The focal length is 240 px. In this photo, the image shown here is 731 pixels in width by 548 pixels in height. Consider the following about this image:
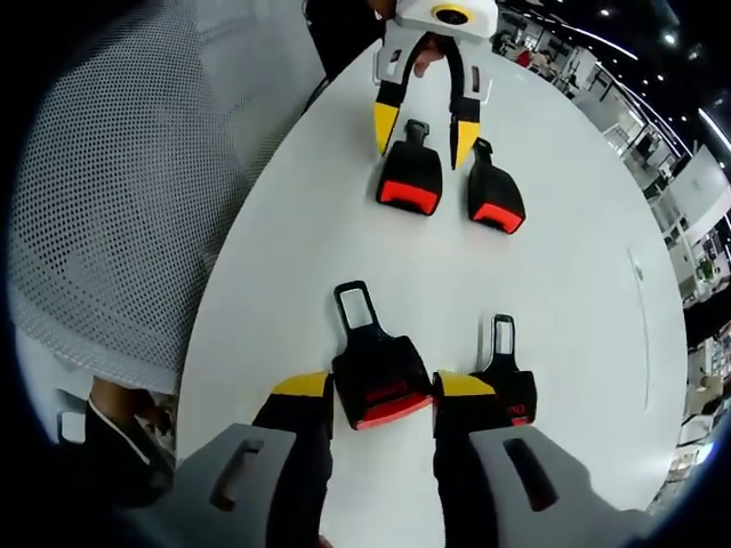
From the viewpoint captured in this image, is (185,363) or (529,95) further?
(529,95)

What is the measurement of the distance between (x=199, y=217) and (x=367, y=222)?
0.445ft

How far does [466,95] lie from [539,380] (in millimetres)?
245

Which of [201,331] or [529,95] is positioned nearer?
[201,331]

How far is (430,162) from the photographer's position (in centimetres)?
18.0

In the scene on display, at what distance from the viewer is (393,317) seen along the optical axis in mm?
156

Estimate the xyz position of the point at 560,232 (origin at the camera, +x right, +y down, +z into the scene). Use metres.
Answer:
(0.230, -0.051, 0.228)

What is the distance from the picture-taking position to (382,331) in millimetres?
141

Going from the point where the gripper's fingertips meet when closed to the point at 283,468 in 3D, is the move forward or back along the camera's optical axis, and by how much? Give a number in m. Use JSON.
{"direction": "back", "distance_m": 0.082}

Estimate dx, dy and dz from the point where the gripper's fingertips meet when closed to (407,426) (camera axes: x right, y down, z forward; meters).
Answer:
(0.018, 0.033, 0.002)

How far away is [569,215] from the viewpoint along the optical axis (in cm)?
24.9

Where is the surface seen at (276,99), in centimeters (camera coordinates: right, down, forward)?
(-11.0, -20.0, 20.9)

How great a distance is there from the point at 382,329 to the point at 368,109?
0.275m

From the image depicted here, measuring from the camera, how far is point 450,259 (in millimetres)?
182

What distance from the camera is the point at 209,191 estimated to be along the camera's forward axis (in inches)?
6.23

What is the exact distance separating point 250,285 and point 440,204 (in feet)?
0.554

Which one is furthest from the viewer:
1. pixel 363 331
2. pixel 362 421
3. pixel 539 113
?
pixel 539 113

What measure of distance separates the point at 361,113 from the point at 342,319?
252 millimetres

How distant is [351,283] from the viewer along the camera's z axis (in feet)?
0.520

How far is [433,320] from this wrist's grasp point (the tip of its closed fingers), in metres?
0.059

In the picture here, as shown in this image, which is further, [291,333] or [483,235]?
[483,235]

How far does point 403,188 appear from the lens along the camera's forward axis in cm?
17.6

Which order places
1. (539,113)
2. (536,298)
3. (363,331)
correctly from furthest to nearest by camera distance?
(539,113) → (536,298) → (363,331)

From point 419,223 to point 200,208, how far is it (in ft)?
0.588

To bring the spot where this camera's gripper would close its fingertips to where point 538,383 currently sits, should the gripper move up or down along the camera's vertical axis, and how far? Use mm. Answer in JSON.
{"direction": "down", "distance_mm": 28}

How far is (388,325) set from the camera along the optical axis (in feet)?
0.503

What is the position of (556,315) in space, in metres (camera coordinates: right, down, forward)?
(0.175, 0.040, 0.178)
